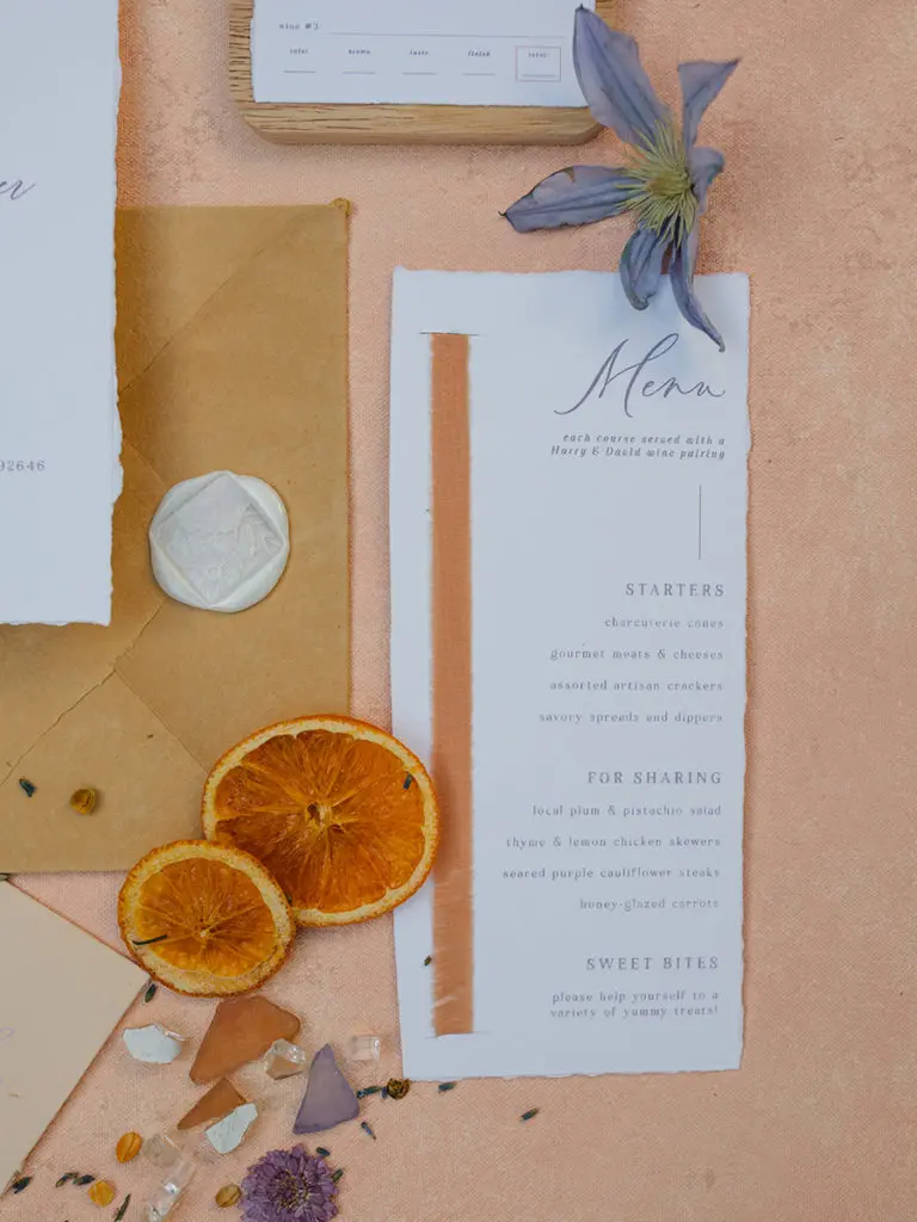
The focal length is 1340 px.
What depth would a depth sensor at the camera report for the white wax seal at [219, 542]?
The white wax seal at [219, 542] sits about 0.360 metres away.

What depth would a depth sensor at the camera report for the dried orange slice at [327, 816]?
The dried orange slice at [327, 816] sits about 0.355 metres away.

What depth would a depth sensor at the camera report for the white deckled-edge paper menu at [573, 673]?
The white deckled-edge paper menu at [573, 673] sits about 0.367 metres away.

What depth would a depth sensor at the camera report for the purple sea glass shard at [325, 1097]?
The purple sea glass shard at [325, 1097] sits about 0.363 metres away.

What depth would a depth sensor at the camera report for the spot at pixel [623, 412]?
The spot at pixel [623, 412] sits about 0.366 metres away.

What depth would a depth sensor at the camera report for the spot at pixel [239, 235]?
The spot at pixel [239, 235] sits about 0.359 metres away.

How far back from the lens is the spot at pixel [812, 812]?
I'd say 0.372 metres.

